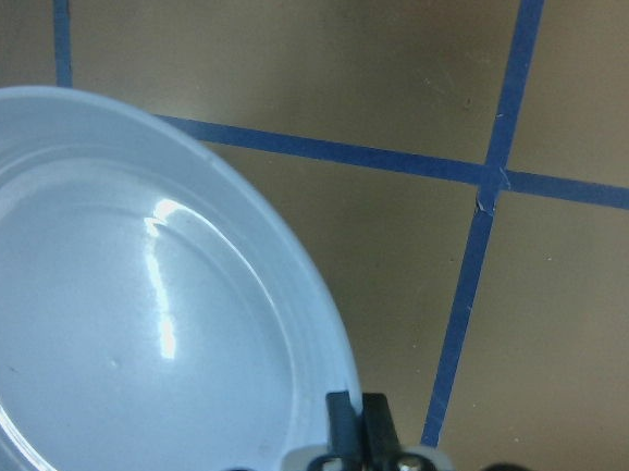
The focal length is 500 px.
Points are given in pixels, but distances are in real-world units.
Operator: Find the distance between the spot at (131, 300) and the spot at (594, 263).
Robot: 213 millimetres
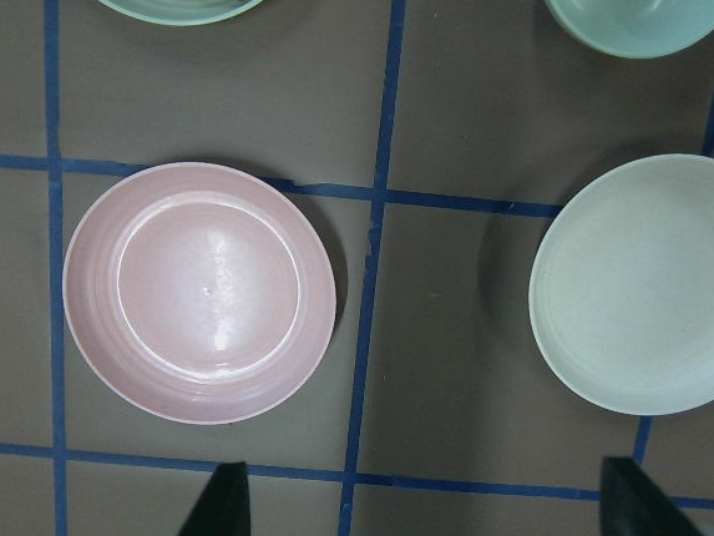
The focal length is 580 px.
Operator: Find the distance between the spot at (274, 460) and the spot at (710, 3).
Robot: 463 millimetres
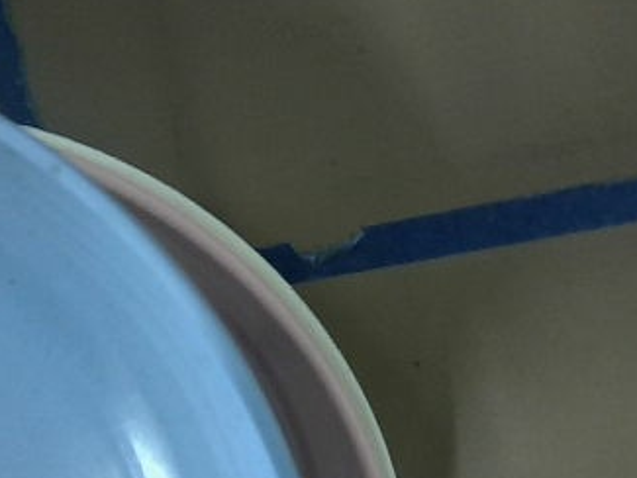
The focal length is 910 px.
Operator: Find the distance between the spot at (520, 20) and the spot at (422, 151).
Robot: 32 millimetres
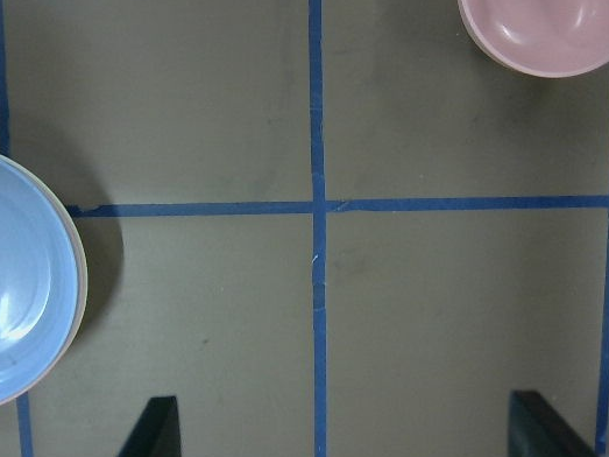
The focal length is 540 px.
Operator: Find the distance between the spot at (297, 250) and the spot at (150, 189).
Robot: 126 millimetres
